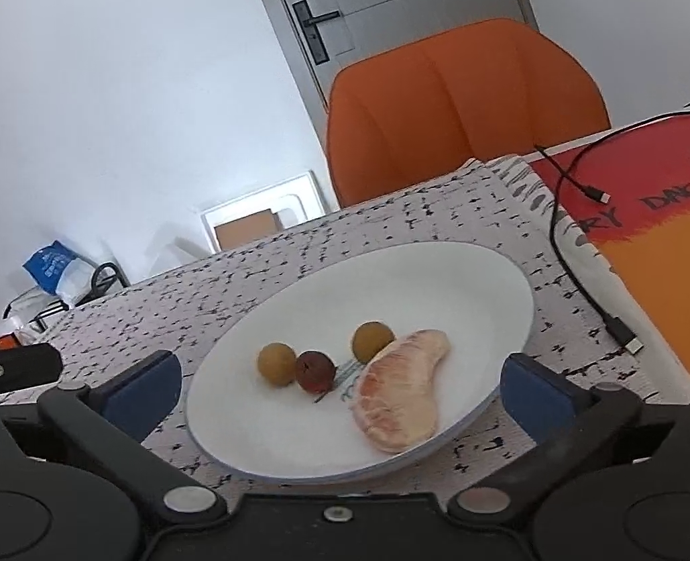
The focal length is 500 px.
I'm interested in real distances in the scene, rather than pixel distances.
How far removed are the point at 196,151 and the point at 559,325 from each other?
1.721 metres

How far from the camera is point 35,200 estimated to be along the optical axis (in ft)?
6.114

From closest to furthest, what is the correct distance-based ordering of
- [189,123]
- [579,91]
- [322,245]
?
[322,245]
[579,91]
[189,123]

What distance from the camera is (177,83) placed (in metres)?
1.654

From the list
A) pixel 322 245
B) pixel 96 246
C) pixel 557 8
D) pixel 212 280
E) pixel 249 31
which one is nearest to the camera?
pixel 322 245

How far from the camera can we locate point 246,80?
164.7 cm

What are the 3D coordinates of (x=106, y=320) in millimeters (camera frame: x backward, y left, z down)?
(-570, 293, 54)

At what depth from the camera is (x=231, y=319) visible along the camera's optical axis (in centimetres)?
43.6

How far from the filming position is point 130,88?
165.9 cm

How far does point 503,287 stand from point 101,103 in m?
1.872

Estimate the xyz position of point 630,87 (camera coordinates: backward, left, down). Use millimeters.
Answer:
(-1057, -733, -474)

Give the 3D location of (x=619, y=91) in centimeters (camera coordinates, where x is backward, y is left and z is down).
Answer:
(-113.2, -74.3, -49.1)

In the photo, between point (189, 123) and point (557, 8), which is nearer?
point (557, 8)

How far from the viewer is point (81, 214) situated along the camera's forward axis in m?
1.893

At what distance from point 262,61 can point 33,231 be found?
1.282 m

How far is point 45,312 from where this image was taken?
1.942 m

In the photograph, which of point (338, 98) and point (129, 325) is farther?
point (338, 98)

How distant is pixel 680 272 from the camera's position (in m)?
0.268

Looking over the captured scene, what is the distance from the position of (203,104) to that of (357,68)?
3.544 ft

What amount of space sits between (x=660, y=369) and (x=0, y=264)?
8.366 ft

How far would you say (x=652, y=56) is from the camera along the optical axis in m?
0.888

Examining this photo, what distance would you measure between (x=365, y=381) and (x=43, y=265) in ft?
6.501

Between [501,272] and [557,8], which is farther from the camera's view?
[557,8]
